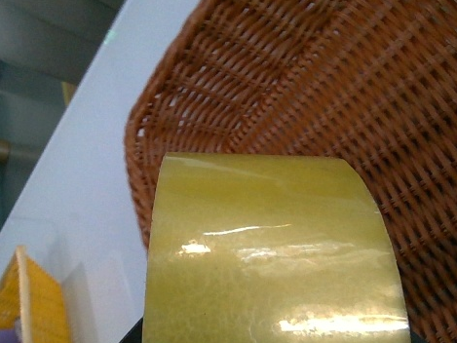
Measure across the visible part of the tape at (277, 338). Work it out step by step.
True size ≈ 4.8 cm
Opposite edges: (146, 301), (402, 301)
Size in pixels = 402 - 146 = 256 px
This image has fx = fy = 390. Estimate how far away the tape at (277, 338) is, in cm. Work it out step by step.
Distance from the camera = focal length · true size / size in pixels = 390 · 4.8 / 256 = 7.3 cm
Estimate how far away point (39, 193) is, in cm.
61.6
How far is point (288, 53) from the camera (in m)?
0.237
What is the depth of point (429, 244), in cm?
17.2
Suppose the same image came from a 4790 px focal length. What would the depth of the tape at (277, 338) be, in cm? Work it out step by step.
Distance from the camera = focal length · true size / size in pixels = 4790 · 4.8 / 256 = 89.8 cm
